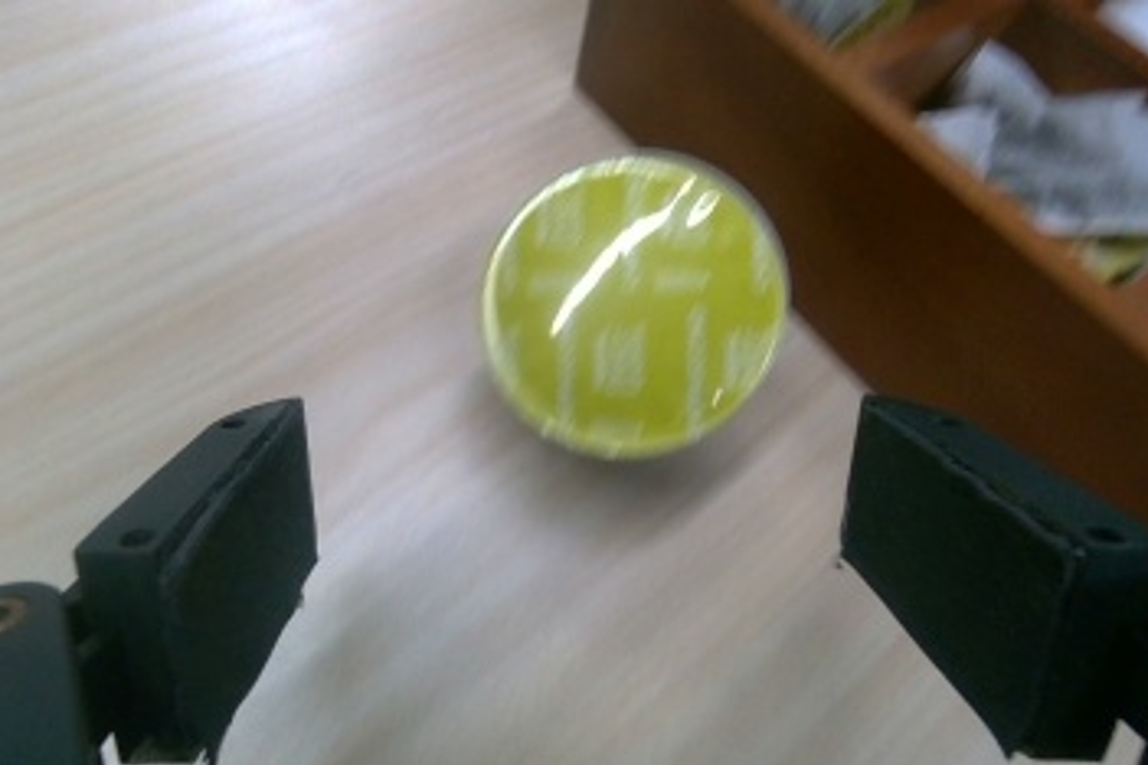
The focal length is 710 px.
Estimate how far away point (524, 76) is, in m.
0.199
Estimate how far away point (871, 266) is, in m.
0.142
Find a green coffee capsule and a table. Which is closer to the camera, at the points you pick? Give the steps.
Green coffee capsule: at (636, 305), depth ≈ 12.7 cm
Table: at (63, 246), depth ≈ 16.1 cm
Compare the depths: 12.7 < 16.1
Closer to the camera: green coffee capsule
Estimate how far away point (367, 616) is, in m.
0.138
